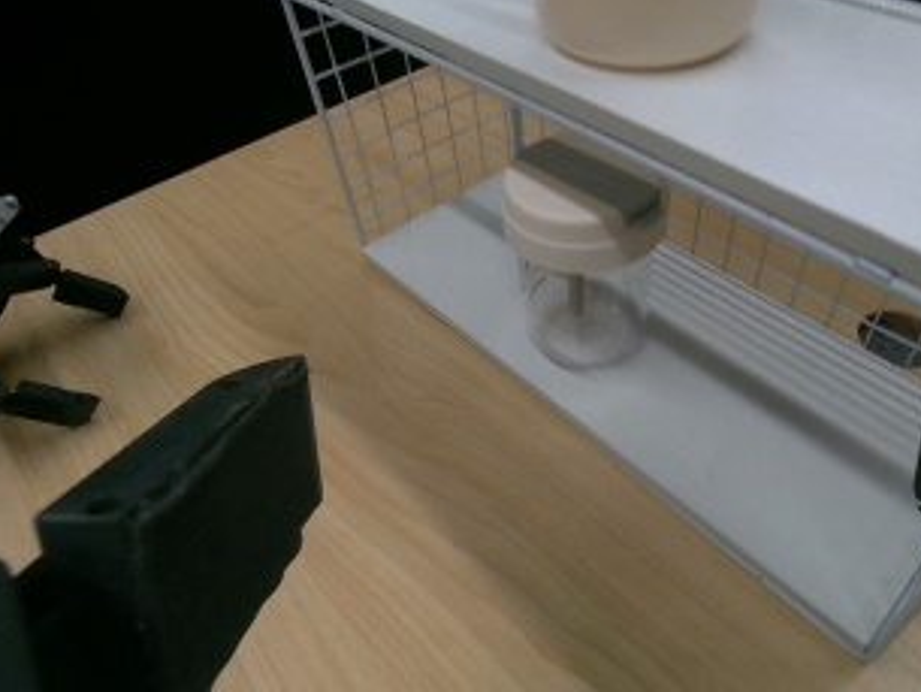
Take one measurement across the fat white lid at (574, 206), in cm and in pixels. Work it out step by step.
True size ~ 7.2 cm
Edges: (505, 206), (659, 206)
Apparent size = 659 - 505 = 154 px
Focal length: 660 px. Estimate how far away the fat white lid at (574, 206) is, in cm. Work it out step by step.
Distance = focal length * true size / apparent size = 660 * 7.2 / 154 = 30.9 cm
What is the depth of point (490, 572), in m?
0.319
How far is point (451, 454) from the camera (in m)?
0.366
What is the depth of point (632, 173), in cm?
31.7
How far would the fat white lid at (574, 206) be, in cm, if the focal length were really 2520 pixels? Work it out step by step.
Distance = focal length * true size / apparent size = 2520 * 7.2 / 154 = 117.8 cm
